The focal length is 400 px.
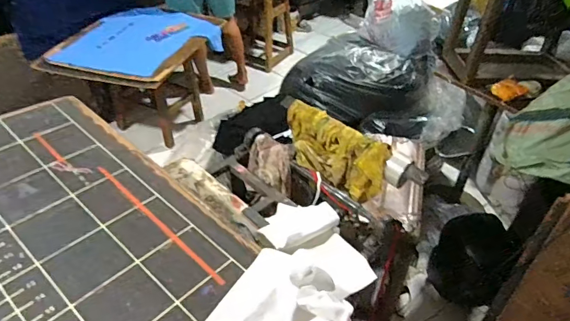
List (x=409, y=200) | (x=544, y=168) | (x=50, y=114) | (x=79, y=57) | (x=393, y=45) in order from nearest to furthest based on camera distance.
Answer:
(x=50, y=114) < (x=544, y=168) < (x=409, y=200) < (x=393, y=45) < (x=79, y=57)

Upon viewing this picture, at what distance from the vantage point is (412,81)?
165.6cm

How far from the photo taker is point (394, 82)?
160.4cm

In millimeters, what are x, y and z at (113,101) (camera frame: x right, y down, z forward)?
(-971, -331, 2441)

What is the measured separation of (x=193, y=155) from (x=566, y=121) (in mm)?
1533

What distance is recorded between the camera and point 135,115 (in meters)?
2.551

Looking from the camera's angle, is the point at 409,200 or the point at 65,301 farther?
the point at 409,200

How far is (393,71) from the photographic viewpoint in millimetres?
1609

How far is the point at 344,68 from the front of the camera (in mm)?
1635

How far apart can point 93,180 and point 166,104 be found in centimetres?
158.9

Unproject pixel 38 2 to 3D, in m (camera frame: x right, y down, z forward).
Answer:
(-1.283, -0.824, 2.307)

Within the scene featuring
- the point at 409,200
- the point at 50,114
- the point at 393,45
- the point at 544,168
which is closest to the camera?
the point at 50,114

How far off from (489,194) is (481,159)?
19.5cm

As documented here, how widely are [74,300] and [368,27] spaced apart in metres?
1.571

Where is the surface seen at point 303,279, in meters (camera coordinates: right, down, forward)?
(0.028, 0.172, 0.569)

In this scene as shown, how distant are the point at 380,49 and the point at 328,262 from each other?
3.582 ft

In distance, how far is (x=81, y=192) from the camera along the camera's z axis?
29.16 inches

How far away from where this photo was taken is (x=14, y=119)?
0.891 m

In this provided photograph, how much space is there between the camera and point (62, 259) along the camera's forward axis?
63.9 cm

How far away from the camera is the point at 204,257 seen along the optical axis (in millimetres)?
639

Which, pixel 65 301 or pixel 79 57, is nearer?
pixel 65 301

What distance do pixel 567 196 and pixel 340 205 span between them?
24.95 inches

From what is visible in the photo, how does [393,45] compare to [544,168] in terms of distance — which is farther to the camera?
[393,45]
